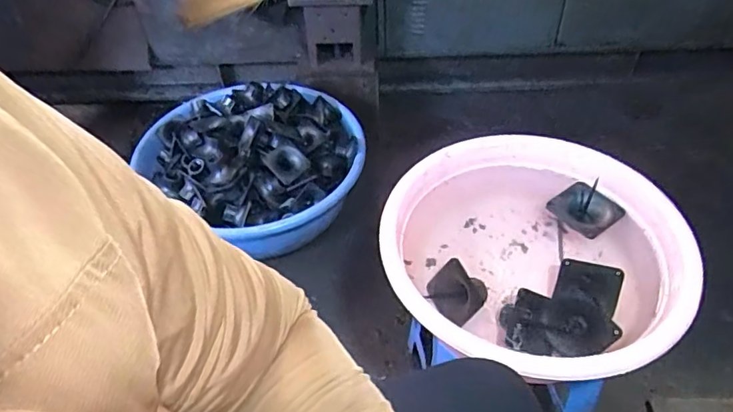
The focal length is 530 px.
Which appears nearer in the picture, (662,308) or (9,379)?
(9,379)

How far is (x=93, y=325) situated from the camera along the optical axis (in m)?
0.159

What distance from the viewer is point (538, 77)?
76.92 inches

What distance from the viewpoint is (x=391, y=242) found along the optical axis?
752mm

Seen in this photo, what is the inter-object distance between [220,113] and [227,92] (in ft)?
0.407

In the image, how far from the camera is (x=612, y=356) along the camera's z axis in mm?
620

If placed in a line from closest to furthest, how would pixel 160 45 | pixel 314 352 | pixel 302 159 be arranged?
pixel 314 352, pixel 302 159, pixel 160 45

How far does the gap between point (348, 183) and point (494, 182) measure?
57.3cm

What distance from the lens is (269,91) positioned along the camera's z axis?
5.142ft

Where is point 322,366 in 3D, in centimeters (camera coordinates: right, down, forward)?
(-2.5, 8.9, 29.6)

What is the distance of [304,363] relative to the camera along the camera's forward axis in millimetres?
296

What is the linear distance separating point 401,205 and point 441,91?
1272 millimetres

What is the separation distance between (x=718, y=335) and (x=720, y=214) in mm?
390

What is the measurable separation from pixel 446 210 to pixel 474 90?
4.075 feet

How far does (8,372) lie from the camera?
5.63 inches

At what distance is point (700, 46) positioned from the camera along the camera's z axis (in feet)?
5.921

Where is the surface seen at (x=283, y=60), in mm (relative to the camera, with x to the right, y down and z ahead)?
(-279, -490, 1786)

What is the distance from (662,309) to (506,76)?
54.79 inches

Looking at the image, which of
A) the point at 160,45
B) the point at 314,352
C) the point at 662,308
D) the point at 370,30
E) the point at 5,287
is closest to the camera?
the point at 5,287

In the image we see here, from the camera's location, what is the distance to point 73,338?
0.503ft

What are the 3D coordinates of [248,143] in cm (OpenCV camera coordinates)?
(-30.8, -16.2, 138.4)

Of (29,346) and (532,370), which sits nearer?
(29,346)

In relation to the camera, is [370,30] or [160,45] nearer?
[370,30]
